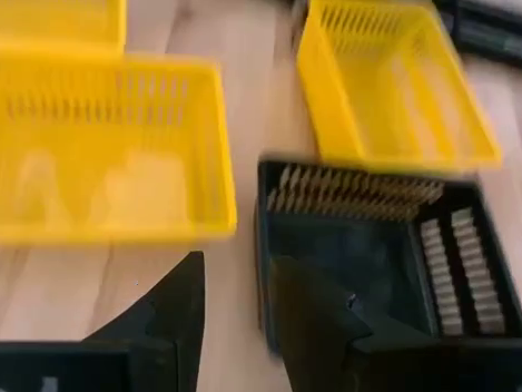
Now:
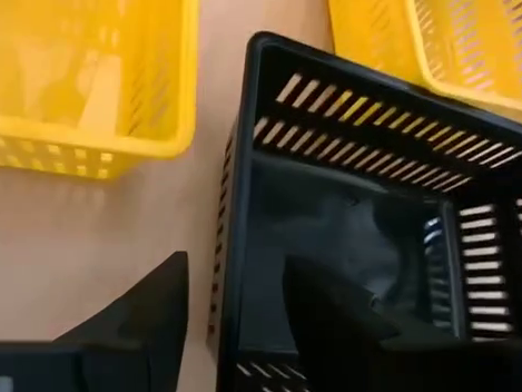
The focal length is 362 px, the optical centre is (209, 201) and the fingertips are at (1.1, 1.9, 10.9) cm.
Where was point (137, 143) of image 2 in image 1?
[204, 226]
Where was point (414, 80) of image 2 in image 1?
[355, 160]
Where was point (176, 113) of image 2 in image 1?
[225, 206]
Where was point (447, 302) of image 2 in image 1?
[423, 293]
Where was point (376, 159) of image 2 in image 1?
[353, 207]
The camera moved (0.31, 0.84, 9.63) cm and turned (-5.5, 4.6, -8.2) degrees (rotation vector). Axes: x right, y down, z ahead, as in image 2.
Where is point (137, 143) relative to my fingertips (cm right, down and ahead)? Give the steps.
Same point in image 1: (204, 226)
Lens distortion: small
Corrected for the turn = (204, 226) rotated by (5.5, -4.6, 8.2) degrees = (174, 188)
Disparity in y = 188 - 143 = 45 px
Pixels from centre = 188 - 201 = -13 px
Depth = (focal length · move down - pixels from centre · move ahead) / disparity = (362 · 0.84 - (-13) · 9.63) / 45 = (304.08 - (-125.19)) / 45 = 429.27 / 45 = 9.5 cm
Right of the camera = (x - centre x) · depth / focal length = (137 - 209) · 9.5 / 362 = -1.9 cm
Down from the camera = (y - centre y) · depth / focal length = (143 - 201) · 9.5 / 362 = -1.5 cm
From the fingertips = (right, down, depth) - fingertips = (-1.9, -1.5, 9.5) - (1.1, 1.9, 10.9) = (-3.0, -3.4, -1.4) cm
Would the fingertips close on that exact spot? no
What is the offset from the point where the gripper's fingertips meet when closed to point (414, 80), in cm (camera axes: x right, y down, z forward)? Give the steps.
Same point in image 1: (355, 160)
Lens distortion: small
Corrected for the turn = (355, 160) rotated by (5.5, -4.6, 8.2) degrees = (331, 145)
Disparity in x = 331 - 414 = -83 px
Pixels from centre = 331 - 209 = 122 px
Depth = (focal length · move right - pixels from centre · move ahead) / disparity = (362 · 0.31 - 122 · 9.63) / (-83) = (112.22 - 1174.86) / (-83) = -1062.64 / (-83) = 12.8 cm
Right of the camera = (x - centre x) · depth / focal length = (414 - 209) · 12.8 / 362 = 7.2 cm
Down from the camera = (y - centre y) · depth / focal length = (80 - 201) · 12.8 / 362 = -4.3 cm
From the fingertips = (right, down, depth) - fingertips = (7.2, -4.3, 12.8) - (1.1, 1.9, 10.9) = (6.1, -6.2, 1.9) cm
Would the fingertips close on that exact spot? no
